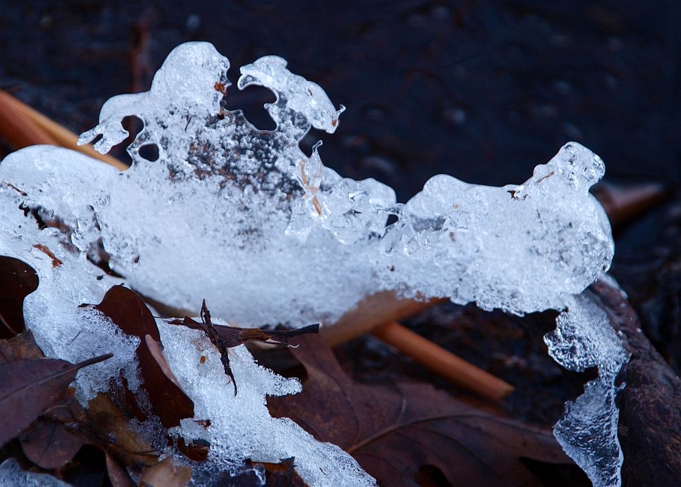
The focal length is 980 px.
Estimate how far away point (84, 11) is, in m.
0.564
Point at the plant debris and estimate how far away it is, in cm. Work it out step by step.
Pixel: (238, 336)
Opposite edges: (168, 321), (318, 332)
Size in pixels = √((318 − 168)² + (332 − 321)²) = 150 px
Real size ≈ 4.6 cm
Depth = focal length × real size ÷ size in pixels = 980 × 4.6 ÷ 150 = 30.1 cm
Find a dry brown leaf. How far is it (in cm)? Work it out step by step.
Pixel: (147, 358)
Opposite edges: (114, 286), (178, 424)
Size in pixels = √((178 − 114)² + (424 − 286)²) = 152 px
Real size ≈ 4.6 cm
Depth = focal length × real size ÷ size in pixels = 980 × 4.6 ÷ 152 = 29.7 cm
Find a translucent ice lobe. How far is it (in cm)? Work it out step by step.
Pixel: (511, 237)
Opposite edges: (395, 257), (605, 218)
Size in pixels = √((605 − 395)² + (257 − 218)²) = 214 px
Real size ≈ 7.4 cm
Depth = focal length × real size ÷ size in pixels = 980 × 7.4 ÷ 214 = 33.9 cm
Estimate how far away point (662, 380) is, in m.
0.335
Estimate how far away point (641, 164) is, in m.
0.576
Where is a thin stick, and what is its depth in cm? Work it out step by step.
Pixel: (443, 362)
Opposite edges: (375, 328), (506, 396)
Size in pixels = √((506 − 375)² + (396 − 328)²) = 148 px
Real size ≈ 6.2 cm
Depth = focal length × real size ÷ size in pixels = 980 × 6.2 ÷ 148 = 41.1 cm
